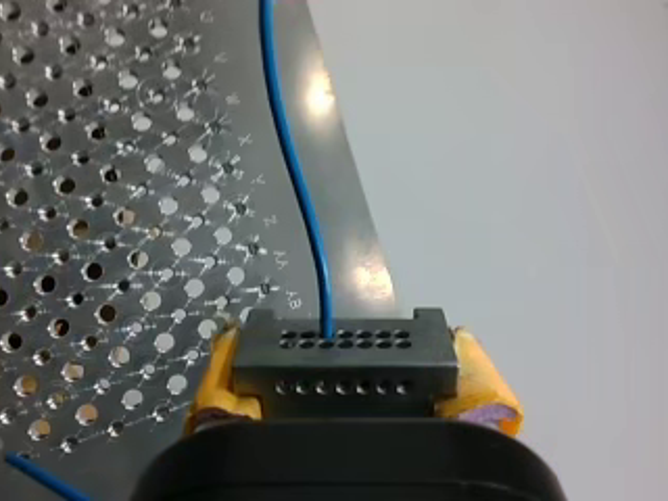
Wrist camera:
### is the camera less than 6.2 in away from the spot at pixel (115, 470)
no

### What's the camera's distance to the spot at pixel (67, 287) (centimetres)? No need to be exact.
28 cm

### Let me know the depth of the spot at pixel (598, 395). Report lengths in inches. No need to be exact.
15 in

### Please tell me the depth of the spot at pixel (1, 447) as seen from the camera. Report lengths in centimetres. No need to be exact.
27 cm

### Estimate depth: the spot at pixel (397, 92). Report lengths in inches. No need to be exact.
14 in

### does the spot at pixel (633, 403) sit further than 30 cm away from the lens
yes

